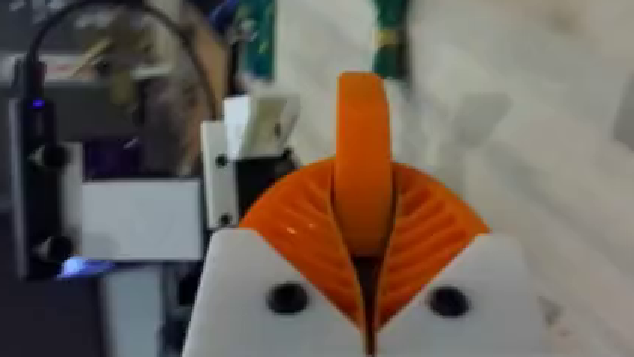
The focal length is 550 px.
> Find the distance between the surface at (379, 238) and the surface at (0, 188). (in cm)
approx. 398.6 cm
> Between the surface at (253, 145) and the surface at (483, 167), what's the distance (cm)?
approx. 17.4 cm
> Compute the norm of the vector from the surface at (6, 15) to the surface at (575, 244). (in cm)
approx. 449.2 cm
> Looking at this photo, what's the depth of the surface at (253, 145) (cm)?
approx. 35.8 cm
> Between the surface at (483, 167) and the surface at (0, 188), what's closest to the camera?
the surface at (483, 167)
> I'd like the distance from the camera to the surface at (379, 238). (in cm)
approx. 17.4 cm
